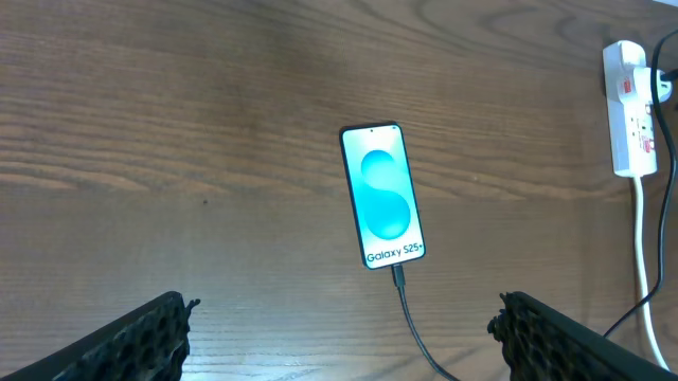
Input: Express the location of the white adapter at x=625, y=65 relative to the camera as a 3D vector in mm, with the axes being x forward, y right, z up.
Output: (503, 419, 186)
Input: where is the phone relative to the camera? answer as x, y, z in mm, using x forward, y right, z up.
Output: (391, 36, 55)
